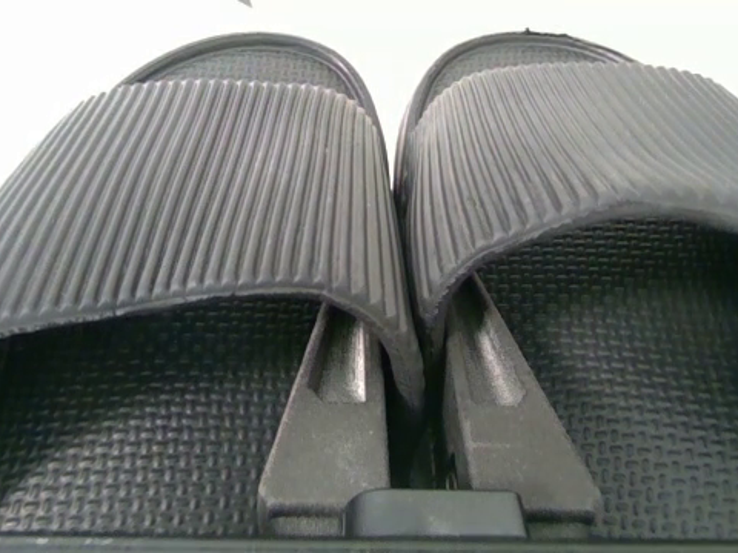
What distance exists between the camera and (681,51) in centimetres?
38.3

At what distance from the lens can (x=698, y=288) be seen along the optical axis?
4.14 inches

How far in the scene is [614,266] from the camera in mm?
108

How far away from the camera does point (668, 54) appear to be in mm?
383

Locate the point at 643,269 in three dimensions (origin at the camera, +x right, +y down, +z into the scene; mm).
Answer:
(59, -1, 108)

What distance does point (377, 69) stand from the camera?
404 mm

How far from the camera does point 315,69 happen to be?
5.09 inches

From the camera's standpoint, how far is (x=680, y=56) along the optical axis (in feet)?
1.25

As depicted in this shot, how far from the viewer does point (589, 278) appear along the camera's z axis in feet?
0.35

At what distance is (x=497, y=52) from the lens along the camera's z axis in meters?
0.14
